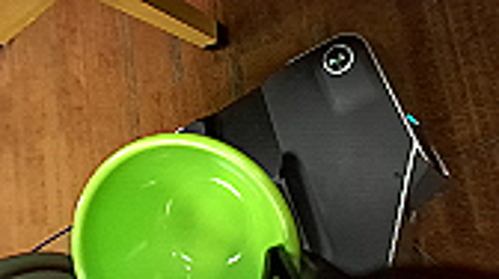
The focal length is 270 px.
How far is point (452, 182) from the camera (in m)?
0.630
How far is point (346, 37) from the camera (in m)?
0.495
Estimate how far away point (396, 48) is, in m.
0.689
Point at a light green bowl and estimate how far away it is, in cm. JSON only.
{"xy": [179, 218], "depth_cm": 16.6}
